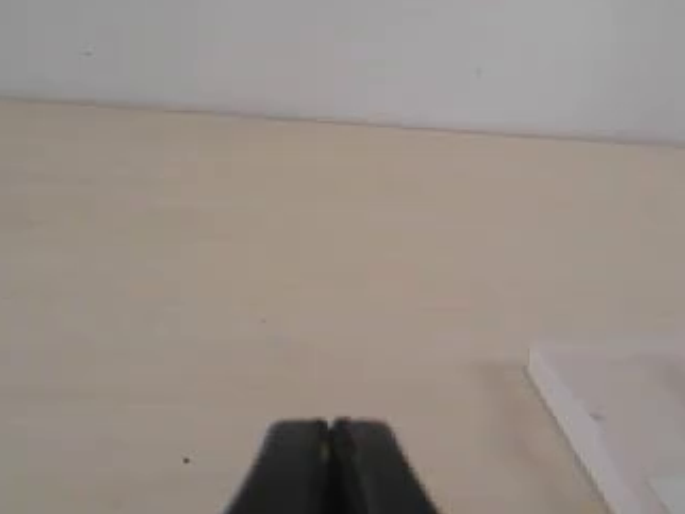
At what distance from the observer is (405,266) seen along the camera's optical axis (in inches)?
21.48

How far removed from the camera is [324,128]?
0.679 metres

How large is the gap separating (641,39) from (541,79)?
0.227 ft

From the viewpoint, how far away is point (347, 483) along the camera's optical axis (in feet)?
0.326

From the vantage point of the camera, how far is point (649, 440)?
453 millimetres

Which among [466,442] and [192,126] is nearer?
[466,442]

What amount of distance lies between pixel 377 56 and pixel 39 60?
8.17 inches

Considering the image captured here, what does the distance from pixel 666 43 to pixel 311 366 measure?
37.1cm

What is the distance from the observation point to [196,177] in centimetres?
59.5

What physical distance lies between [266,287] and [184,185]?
0.108 meters

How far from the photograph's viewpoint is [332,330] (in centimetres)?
48.9

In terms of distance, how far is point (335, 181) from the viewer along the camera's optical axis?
0.617 meters

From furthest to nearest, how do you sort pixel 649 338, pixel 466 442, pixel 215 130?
pixel 215 130 → pixel 649 338 → pixel 466 442

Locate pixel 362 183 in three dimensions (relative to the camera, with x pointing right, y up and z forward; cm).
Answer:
(1.2, 4.4, 62.0)

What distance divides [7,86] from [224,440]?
32.0cm

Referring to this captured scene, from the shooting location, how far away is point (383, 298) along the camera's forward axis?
1.698 feet

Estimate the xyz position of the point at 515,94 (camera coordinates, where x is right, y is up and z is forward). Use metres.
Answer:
(0.115, 0.108, 0.691)

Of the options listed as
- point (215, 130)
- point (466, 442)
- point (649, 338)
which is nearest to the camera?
point (466, 442)

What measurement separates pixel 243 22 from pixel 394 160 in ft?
0.413

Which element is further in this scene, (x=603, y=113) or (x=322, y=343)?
(x=603, y=113)

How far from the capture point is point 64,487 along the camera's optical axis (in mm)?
383

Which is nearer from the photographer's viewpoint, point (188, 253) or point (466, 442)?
point (466, 442)

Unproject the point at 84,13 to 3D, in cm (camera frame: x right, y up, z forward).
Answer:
(-15.3, 14.4, 61.3)
